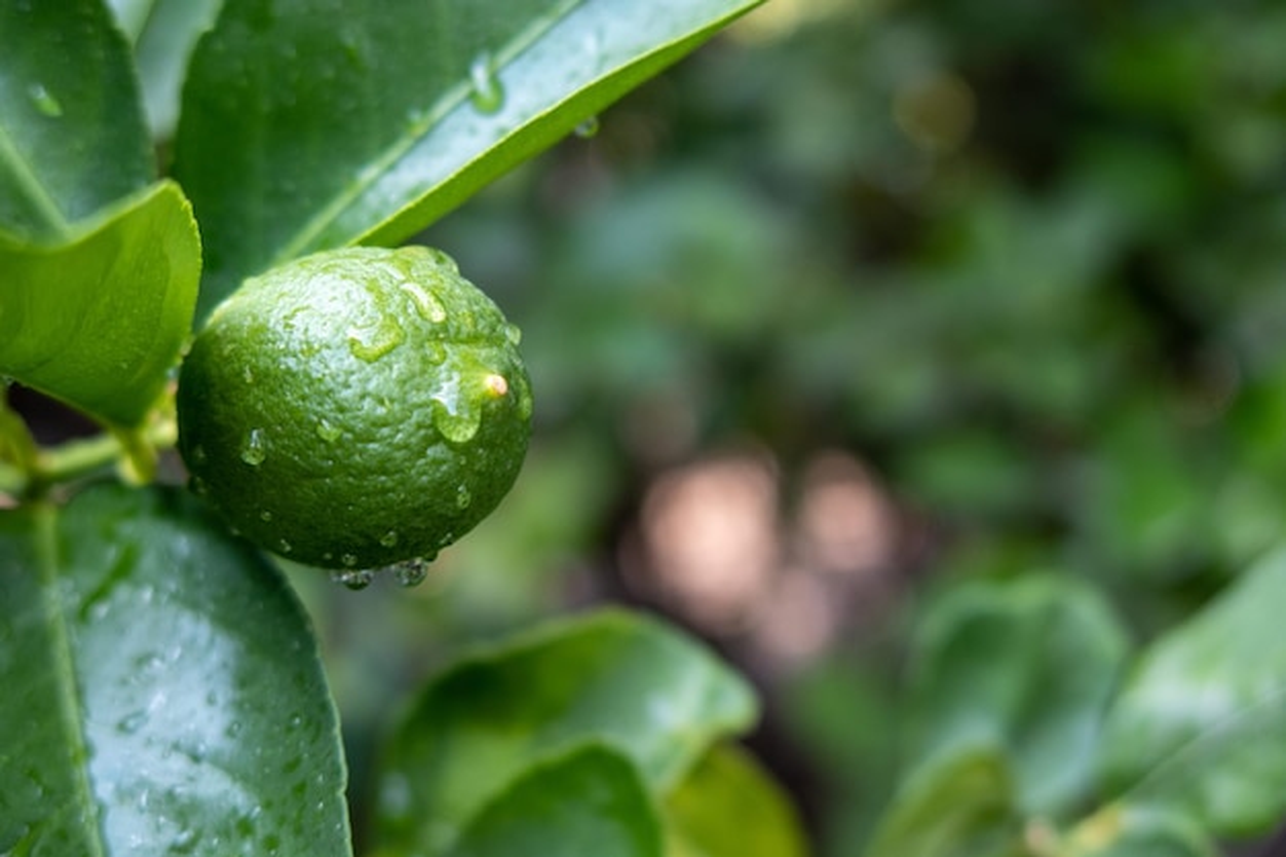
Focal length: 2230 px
[request] If I'm looking through this camera, how far away is the green leaf @ (1017, 681) (inches)? Leave out the unit.
[reply] 15.0
[request] Say the depth of the green lime. Give it in inches. Leave out the unit.
[reply] 9.6
[request] Does a 3 inches opening suffice to grasp the green lime across its width? True or false?
[reply] true
[request] Planning a pinch grasp: is the green leaf @ (1017, 681) narrower than the 2.9 inches finger gap? True or false?
[reply] true
[request] I'd like to know the distance between the green lime @ (356, 407) and the green leaf @ (1017, 681). Give it in inches. Leave out the unit.
[reply] 6.8
